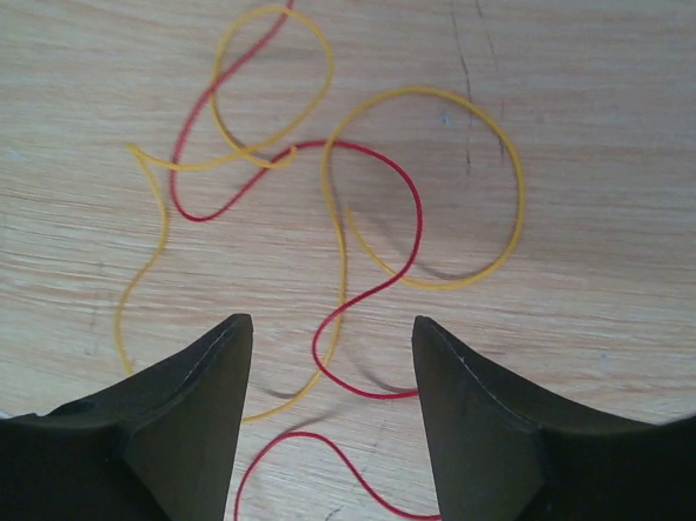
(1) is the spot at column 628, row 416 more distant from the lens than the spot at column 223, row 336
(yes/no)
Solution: Yes
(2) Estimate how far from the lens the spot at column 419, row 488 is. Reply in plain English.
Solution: The range from the camera to the spot at column 419, row 488 is 7.7 in.
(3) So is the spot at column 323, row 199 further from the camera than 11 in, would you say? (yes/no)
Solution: No
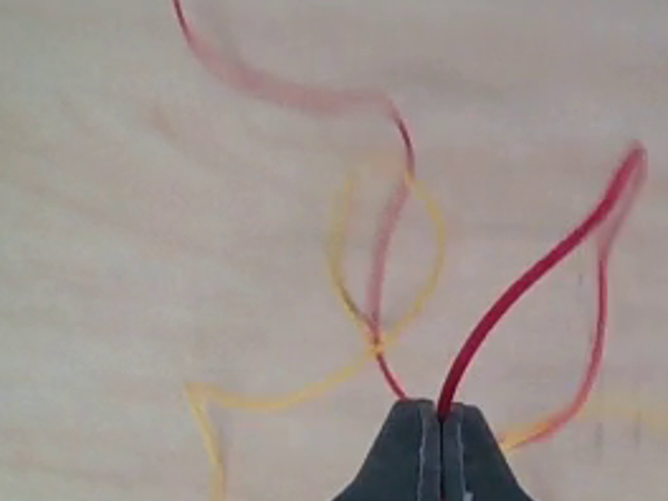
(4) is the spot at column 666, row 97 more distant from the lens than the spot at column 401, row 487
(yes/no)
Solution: Yes
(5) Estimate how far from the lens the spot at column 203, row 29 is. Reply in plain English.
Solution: The range from the camera to the spot at column 203, row 29 is 14.4 in.
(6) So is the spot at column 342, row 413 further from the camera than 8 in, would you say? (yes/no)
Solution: Yes
